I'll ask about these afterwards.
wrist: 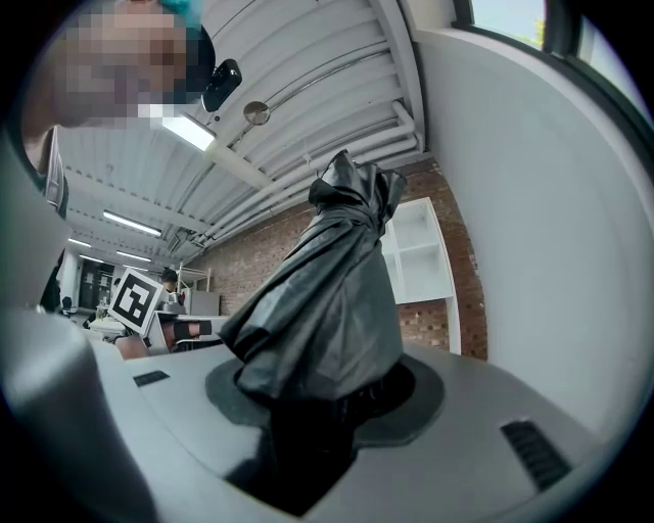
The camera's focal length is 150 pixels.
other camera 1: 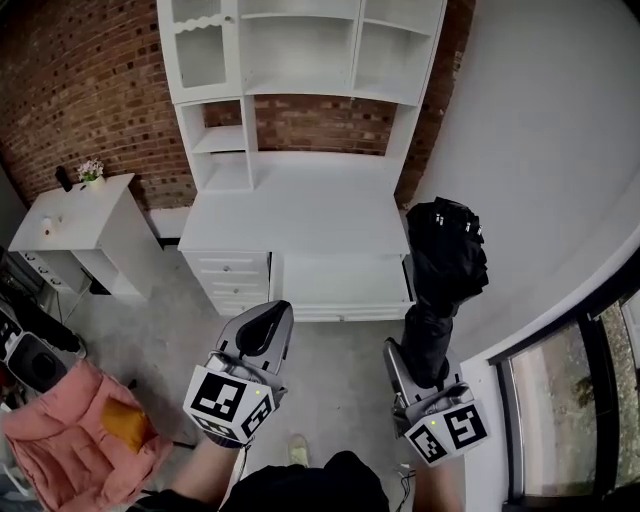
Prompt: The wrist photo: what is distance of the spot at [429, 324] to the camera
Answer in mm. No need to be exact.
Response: ~974 mm.

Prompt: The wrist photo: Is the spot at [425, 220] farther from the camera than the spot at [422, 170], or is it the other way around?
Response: The spot at [422, 170].

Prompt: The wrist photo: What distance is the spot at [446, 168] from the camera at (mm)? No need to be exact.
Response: ~1031 mm.

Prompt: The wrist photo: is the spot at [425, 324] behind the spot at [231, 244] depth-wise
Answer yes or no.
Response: No.

